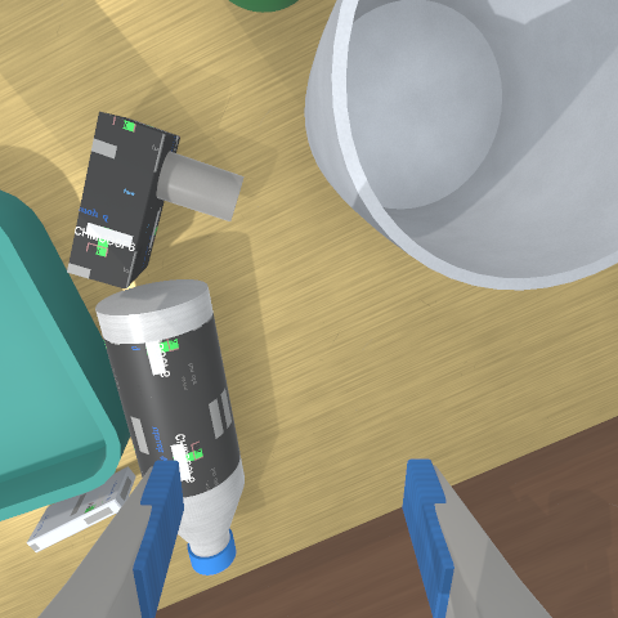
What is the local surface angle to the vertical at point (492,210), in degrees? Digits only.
3
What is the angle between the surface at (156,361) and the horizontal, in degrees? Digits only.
4
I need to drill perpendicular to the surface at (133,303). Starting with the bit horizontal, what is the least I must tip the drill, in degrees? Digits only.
0
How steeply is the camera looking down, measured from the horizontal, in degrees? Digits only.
70
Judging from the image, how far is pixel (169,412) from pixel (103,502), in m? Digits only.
0.099
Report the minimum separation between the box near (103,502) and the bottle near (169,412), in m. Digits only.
0.018
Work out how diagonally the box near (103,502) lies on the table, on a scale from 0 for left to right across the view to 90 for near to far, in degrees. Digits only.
27
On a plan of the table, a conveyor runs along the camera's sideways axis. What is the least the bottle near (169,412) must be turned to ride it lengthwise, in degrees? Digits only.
84
